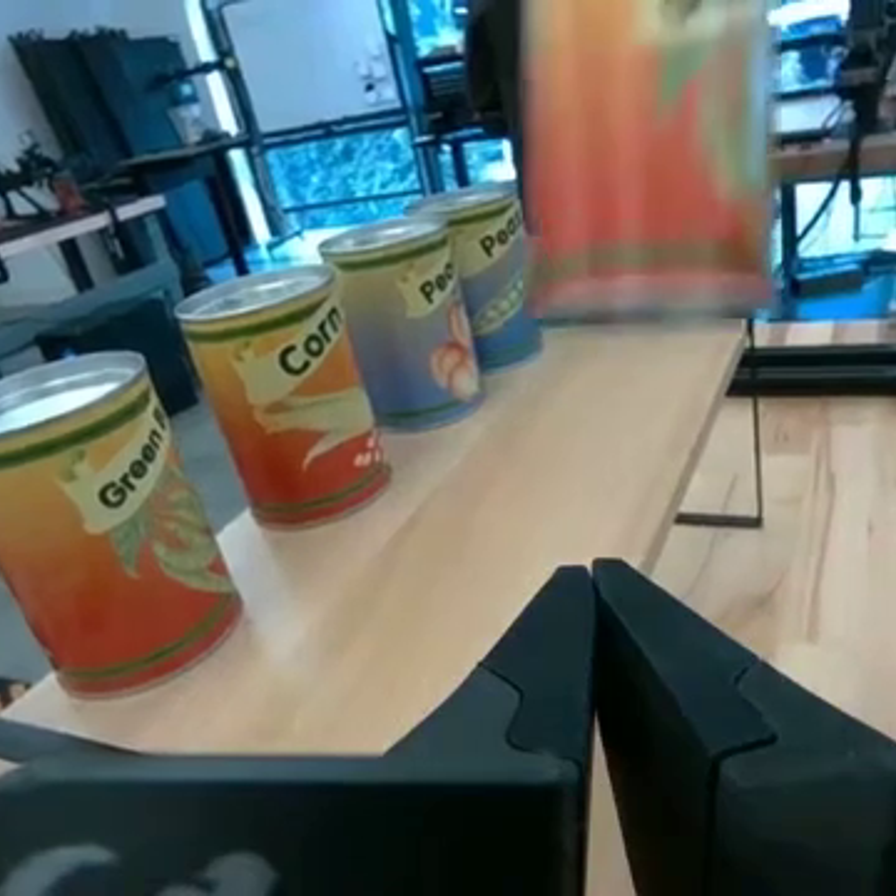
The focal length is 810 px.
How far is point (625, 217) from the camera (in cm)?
19.5
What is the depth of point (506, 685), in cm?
7.0
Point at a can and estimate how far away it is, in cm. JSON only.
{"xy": [58, 459], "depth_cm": 23.5}
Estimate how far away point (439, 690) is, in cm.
24.3
